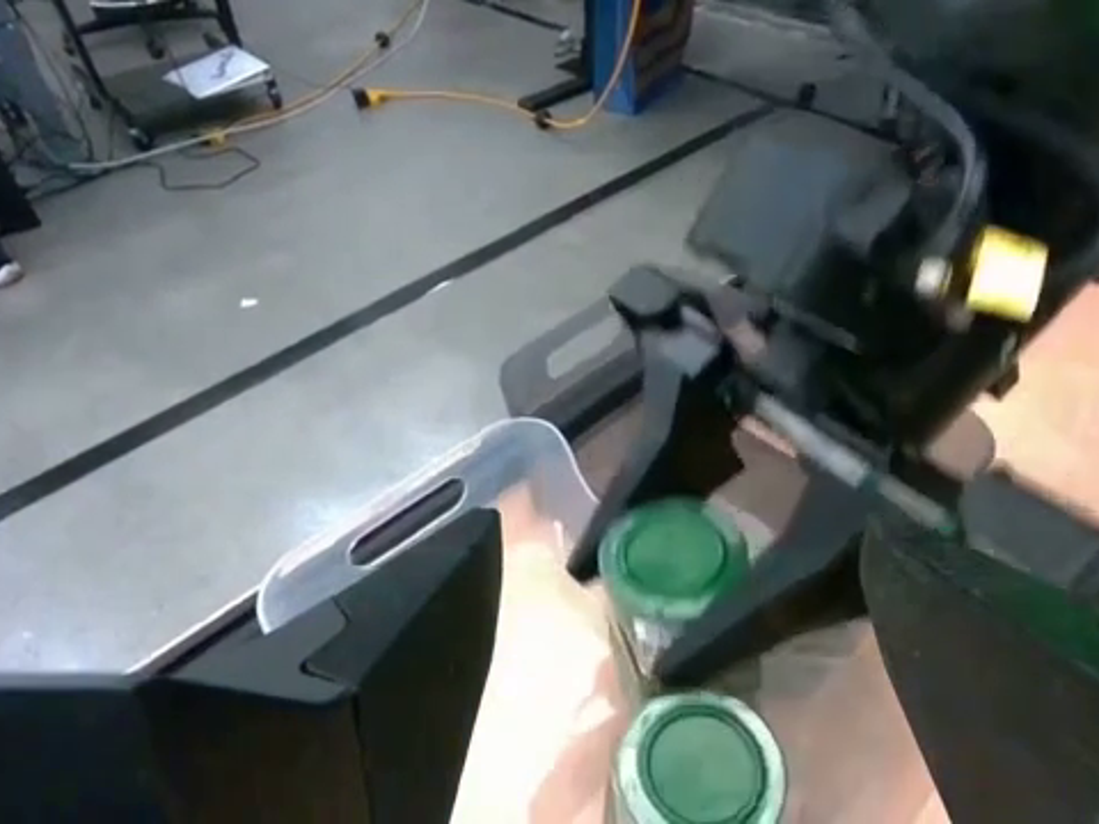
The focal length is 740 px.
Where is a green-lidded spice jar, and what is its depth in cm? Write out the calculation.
Location: (699, 758)
Edges: (617, 758), (781, 758)
Size in pixels = 781 - 617 = 164 px
Real size ≈ 4.3 cm
Distance from the camera = focal length · real size / size in pixels = 740 · 4.3 / 164 = 19.4 cm
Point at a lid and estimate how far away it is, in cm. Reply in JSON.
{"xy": [674, 548], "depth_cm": 23.0}
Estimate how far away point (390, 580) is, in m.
0.081
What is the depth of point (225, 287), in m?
1.937
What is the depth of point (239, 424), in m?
1.582
